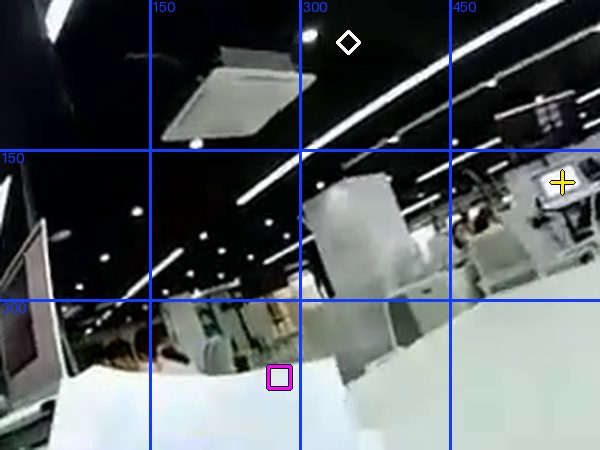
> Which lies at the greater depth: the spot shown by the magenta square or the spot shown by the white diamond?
The spot shown by the white diamond
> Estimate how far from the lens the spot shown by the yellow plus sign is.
274.1 cm
